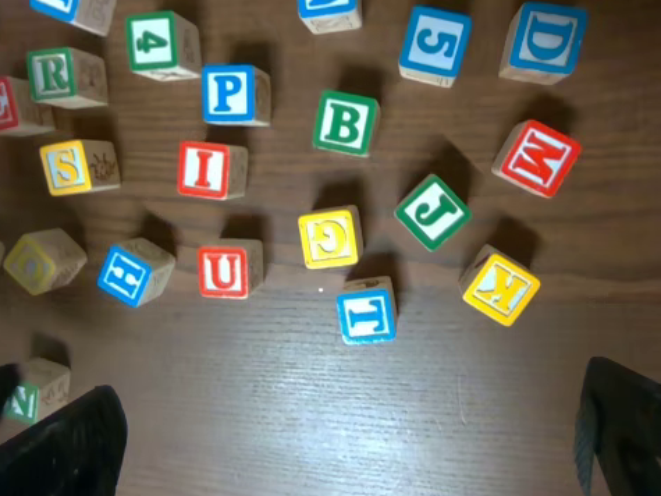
What distance separates the spot at column 355, row 477 from the spot at column 27, row 240 (centimeters)? Answer in a sentence. I'd say 26.6 cm.
What distance separates the spot at column 166, row 323 from the spot at column 344, row 87 (centimeters)? Answer in a sentence. I'd say 19.8 cm.
What distance separates the spot at column 564, row 96 from the spot at column 452, row 223 (centimeters)? Answer in a sentence. I'd say 9.5 cm.
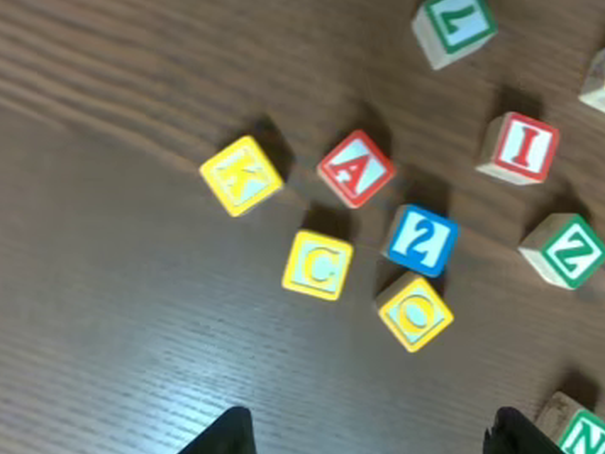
What distance separates the spot at column 214, row 192 from the spot at column 107, row 156 (centimeters)? Answer in a sentence. I'd say 5.9 cm.
What distance separates the spot at column 33, row 127 from the spot at column 238, row 439 (centimeters)? Answer in a sentence. I'd say 27.4 cm.
What distance separates the spot at column 366, row 442 from the spot at column 578, row 99 (centimeters)? Answer in a sentence. I'd say 23.4 cm.
